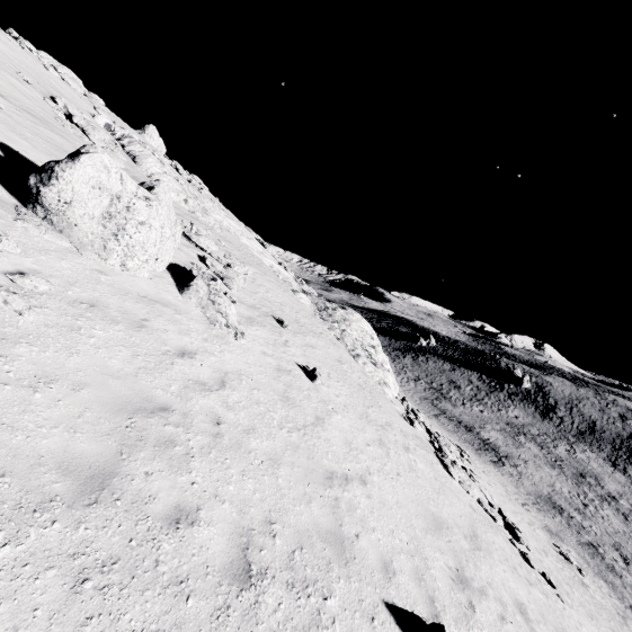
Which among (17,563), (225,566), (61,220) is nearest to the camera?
(17,563)

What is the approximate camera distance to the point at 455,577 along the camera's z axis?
26.7ft

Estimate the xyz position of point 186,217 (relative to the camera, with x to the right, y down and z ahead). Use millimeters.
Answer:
(-6982, -5235, 19311)

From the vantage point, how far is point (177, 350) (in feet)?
27.0

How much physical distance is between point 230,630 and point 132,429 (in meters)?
3.00

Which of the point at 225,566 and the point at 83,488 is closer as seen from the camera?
the point at 83,488

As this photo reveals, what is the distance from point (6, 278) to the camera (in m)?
6.23

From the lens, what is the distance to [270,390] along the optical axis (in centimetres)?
974

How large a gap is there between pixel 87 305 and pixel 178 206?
48.0 feet

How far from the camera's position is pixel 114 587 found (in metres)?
3.65

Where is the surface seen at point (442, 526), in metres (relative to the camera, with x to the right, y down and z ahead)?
(3.48, 5.84, 9.93)

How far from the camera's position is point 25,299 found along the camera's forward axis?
20.3ft

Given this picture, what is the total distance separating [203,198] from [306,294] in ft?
37.1

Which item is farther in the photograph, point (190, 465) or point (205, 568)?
point (190, 465)

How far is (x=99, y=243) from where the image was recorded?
8.90 m

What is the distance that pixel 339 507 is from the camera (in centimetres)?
736

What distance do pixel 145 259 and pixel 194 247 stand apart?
255 inches

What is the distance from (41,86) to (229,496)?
2325 centimetres

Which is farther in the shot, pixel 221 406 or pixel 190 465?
pixel 221 406

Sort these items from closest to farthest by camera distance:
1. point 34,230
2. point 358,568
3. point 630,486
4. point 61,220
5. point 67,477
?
1. point 67,477
2. point 358,568
3. point 34,230
4. point 61,220
5. point 630,486

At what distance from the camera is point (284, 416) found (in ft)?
29.7

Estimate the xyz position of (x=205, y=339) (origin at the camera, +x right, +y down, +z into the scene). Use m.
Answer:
(-2.98, 0.65, 9.60)

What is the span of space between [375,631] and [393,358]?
7230 cm
